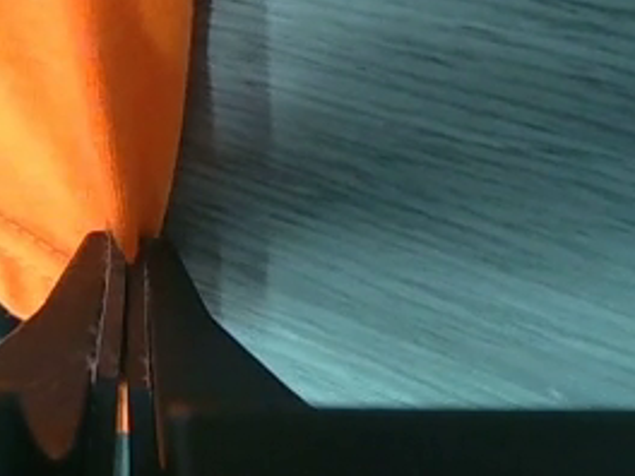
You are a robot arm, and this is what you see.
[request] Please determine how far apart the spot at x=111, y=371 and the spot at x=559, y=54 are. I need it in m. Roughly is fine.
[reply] 0.06 metres
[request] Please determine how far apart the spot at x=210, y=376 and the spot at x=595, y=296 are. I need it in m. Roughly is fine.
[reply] 0.06 metres
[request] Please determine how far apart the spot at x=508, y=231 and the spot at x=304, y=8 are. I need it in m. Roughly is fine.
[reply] 0.04 metres
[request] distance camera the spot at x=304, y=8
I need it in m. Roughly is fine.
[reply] 0.12 metres
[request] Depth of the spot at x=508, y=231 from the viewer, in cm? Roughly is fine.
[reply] 12 centimetres
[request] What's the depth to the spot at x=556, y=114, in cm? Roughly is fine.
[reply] 11 centimetres
